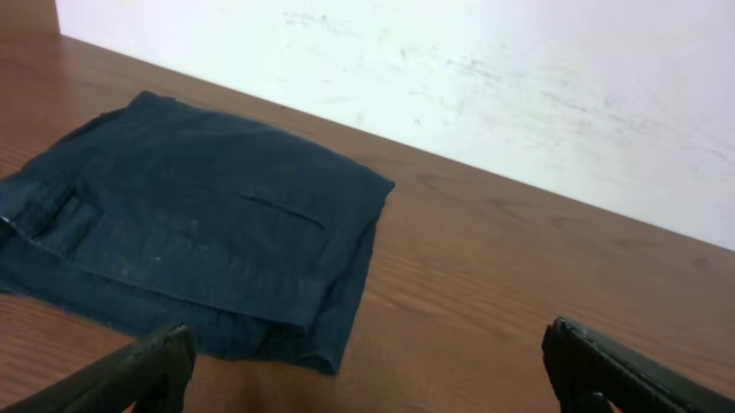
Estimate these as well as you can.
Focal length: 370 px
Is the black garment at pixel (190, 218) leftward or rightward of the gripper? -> left
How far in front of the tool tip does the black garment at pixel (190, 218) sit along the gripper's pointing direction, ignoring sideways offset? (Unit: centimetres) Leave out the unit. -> 16.8
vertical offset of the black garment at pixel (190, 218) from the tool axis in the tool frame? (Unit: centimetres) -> 5.4 down
